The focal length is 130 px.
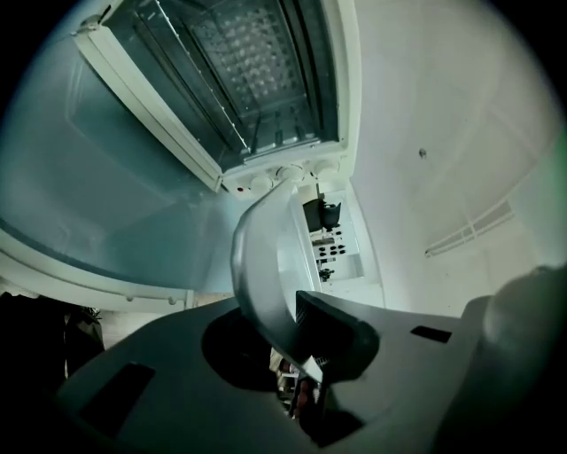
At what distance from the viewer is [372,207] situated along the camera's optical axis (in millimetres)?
2957

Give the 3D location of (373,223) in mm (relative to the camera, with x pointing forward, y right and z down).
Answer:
(2837, 2074, -31)

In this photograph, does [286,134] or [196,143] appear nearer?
[196,143]

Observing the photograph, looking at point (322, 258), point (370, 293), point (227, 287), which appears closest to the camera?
point (227, 287)

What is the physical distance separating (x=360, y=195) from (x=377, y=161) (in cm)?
128.7

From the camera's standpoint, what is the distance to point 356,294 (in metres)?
2.57

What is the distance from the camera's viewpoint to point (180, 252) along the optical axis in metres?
0.16

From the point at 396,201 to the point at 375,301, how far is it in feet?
7.87

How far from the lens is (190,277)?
0.17m

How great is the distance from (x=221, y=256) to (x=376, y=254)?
3245mm

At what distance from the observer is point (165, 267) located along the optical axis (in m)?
0.13

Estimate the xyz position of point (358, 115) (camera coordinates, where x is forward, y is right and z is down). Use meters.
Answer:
(0.133, 0.095, -0.143)

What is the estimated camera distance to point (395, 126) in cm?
223.5

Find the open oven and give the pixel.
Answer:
(256, 90)

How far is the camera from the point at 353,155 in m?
0.20

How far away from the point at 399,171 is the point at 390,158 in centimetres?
52.6

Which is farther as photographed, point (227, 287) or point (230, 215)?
point (230, 215)

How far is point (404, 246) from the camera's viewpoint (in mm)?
2404
